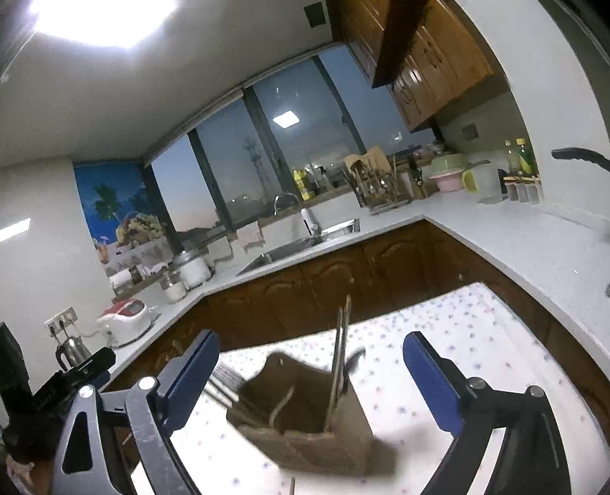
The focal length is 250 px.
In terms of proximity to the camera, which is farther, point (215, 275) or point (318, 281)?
point (215, 275)

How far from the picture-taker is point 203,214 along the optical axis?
85.93 inches

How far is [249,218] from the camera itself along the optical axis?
2097 mm

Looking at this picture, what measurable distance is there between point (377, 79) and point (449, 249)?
1.257m

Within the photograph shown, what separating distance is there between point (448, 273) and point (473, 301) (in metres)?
0.627

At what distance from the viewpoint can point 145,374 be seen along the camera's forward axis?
895 mm

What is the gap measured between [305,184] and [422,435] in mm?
1696

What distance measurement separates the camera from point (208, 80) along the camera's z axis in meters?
1.499

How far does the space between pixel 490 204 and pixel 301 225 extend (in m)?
1.315

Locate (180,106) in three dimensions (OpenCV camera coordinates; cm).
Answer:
(-106.9, -124.2, 165.6)

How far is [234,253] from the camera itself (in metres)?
2.016

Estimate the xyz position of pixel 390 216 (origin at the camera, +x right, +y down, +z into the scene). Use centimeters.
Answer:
(49.9, -18.7, 136.6)

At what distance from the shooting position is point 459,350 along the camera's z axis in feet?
1.090

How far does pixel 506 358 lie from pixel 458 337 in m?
0.116

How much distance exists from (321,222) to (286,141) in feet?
2.484

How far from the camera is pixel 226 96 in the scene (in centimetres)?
181.1

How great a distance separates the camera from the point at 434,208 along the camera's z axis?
1097 mm

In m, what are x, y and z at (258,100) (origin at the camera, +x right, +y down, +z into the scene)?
(-0.405, -1.295, 1.841)

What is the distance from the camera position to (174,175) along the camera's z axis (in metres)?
2.150

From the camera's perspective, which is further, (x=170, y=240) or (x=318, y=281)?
(x=170, y=240)

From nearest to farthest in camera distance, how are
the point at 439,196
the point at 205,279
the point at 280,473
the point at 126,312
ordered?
1. the point at 280,473
2. the point at 126,312
3. the point at 439,196
4. the point at 205,279

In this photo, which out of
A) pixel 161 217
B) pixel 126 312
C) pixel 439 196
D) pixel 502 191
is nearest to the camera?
pixel 502 191

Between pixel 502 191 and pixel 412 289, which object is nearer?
pixel 502 191
